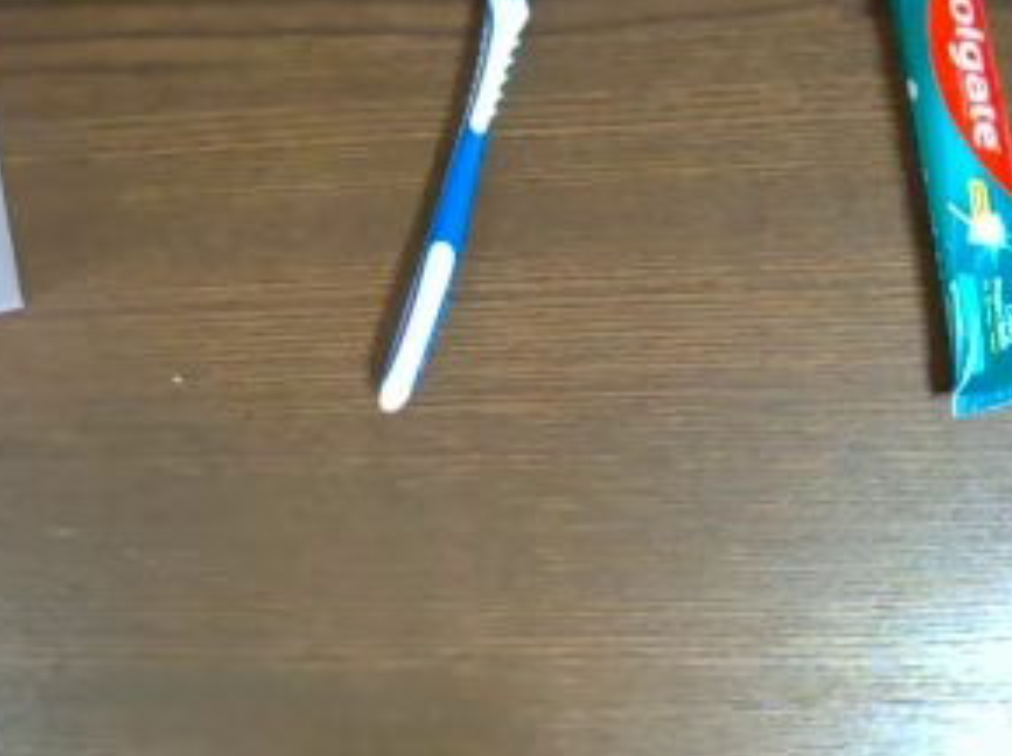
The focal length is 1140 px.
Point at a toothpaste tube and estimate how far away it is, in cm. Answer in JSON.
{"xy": [975, 183], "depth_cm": 29.4}
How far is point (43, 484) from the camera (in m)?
0.33
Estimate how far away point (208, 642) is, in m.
0.34
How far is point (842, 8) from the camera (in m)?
0.31
